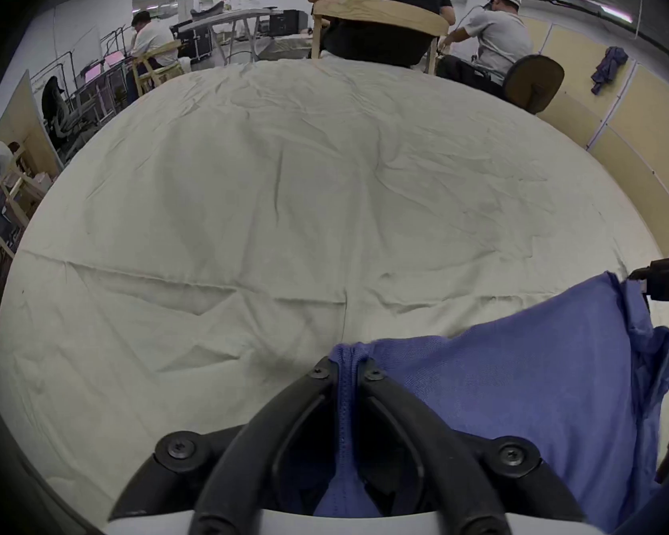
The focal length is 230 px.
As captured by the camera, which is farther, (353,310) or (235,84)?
(235,84)

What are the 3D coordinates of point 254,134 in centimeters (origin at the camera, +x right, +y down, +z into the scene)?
(-8.6, -13.8, 20.4)

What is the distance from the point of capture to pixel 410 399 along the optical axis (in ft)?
0.228

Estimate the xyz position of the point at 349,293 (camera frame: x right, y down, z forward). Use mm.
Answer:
(8, 15, 125)

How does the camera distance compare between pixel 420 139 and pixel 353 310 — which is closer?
pixel 353 310

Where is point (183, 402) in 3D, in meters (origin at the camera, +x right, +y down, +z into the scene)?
(-0.080, 0.070, 0.089)

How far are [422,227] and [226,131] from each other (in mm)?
228

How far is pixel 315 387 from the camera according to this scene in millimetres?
81

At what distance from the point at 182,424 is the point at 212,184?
16.9 centimetres

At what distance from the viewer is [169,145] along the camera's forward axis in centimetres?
19.7

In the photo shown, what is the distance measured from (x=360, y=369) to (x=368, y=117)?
0.270 metres

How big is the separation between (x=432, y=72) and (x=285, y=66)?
0.733 metres

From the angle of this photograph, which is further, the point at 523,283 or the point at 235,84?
the point at 235,84

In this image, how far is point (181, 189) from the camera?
6.28 inches

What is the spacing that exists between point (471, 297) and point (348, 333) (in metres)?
0.082

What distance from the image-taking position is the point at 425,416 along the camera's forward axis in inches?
2.37

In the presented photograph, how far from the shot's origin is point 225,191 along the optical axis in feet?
0.523

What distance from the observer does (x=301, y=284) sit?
12.6 cm

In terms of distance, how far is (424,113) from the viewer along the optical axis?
268 millimetres

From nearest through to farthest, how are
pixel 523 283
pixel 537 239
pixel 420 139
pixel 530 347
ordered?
1. pixel 530 347
2. pixel 523 283
3. pixel 537 239
4. pixel 420 139

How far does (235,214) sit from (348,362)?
0.121 meters

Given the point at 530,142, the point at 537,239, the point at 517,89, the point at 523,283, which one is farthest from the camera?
the point at 517,89

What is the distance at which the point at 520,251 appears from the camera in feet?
0.485
